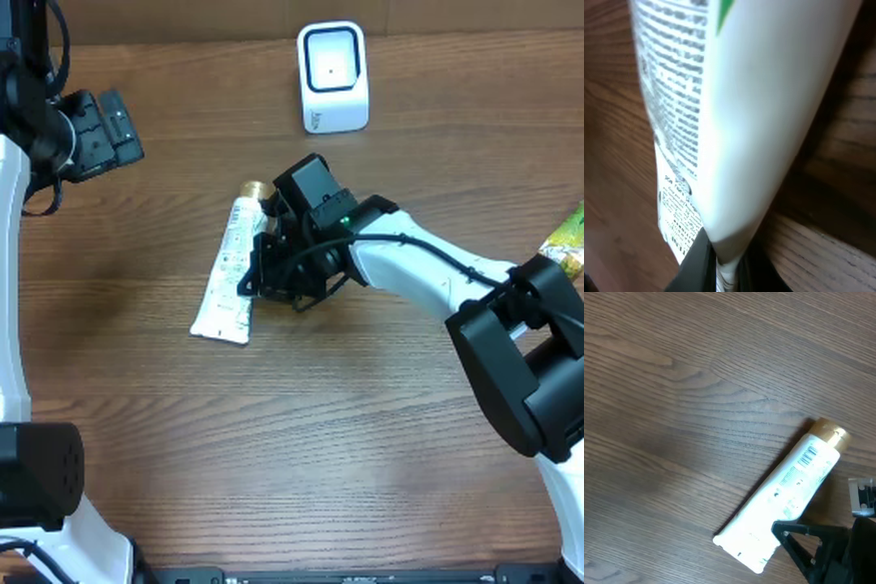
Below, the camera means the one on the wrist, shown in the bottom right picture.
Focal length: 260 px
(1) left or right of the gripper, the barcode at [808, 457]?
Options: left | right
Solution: right
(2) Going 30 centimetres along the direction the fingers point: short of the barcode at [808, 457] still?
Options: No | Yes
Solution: No
